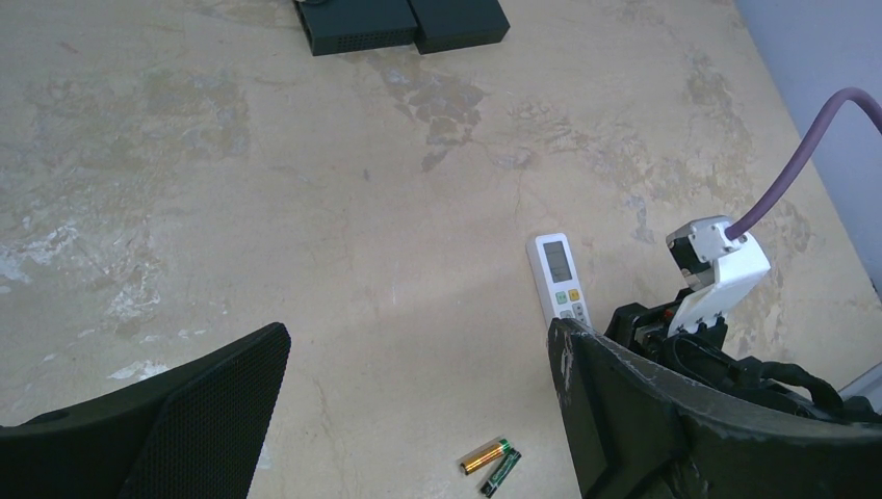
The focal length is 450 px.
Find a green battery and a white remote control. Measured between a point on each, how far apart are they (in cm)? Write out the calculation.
Green battery: pixel (513, 456), depth ≈ 36.3 cm
White remote control: pixel (562, 296), depth ≈ 41.4 cm
Difference across the image ≈ 13.6 cm
Depth difference = 41.4 − 36.3 = 5.1 cm
Straight-line distance = √(difference across the image² + depth difference²) = √(13.6² + 5.1²) = 14.5 cm
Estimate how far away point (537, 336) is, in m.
0.407
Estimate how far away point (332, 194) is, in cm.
37.6
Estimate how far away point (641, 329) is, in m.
0.286
